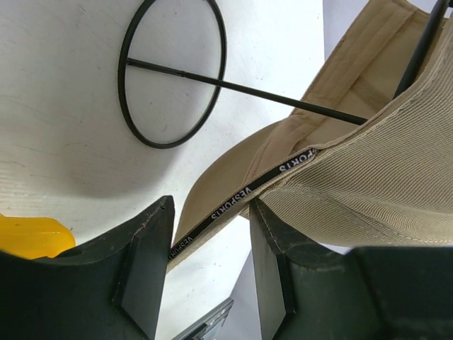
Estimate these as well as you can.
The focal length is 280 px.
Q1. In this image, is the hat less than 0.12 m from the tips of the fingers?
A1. Yes.

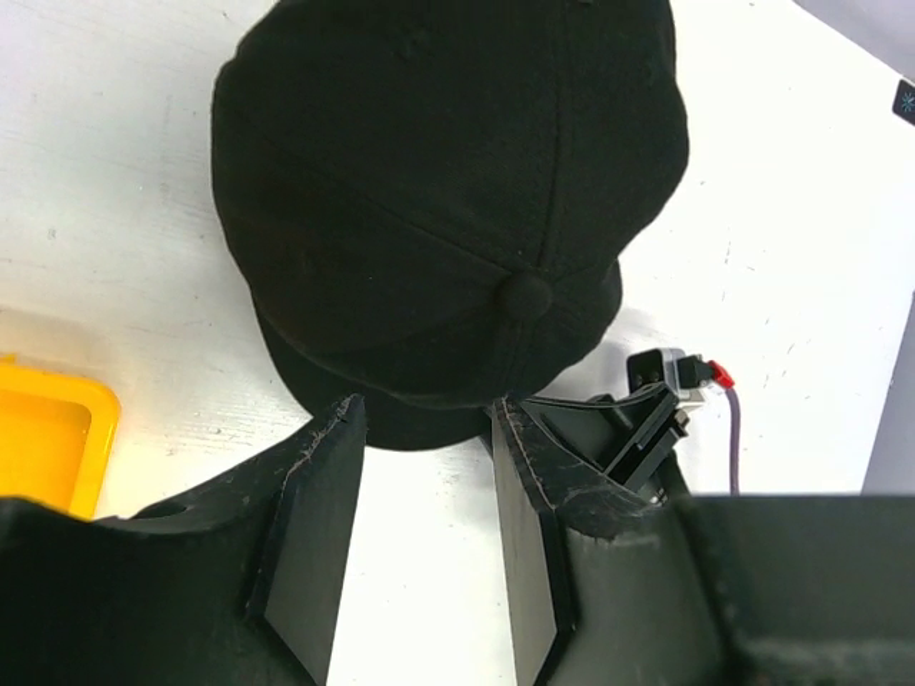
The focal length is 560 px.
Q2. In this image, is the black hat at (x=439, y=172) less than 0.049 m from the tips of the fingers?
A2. No.

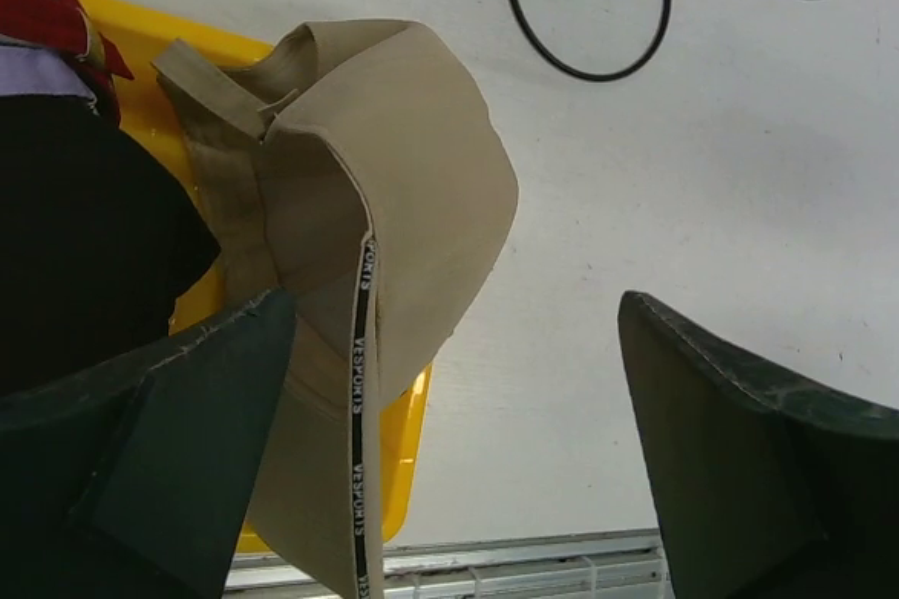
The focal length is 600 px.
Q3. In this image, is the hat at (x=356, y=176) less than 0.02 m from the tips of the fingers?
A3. No.

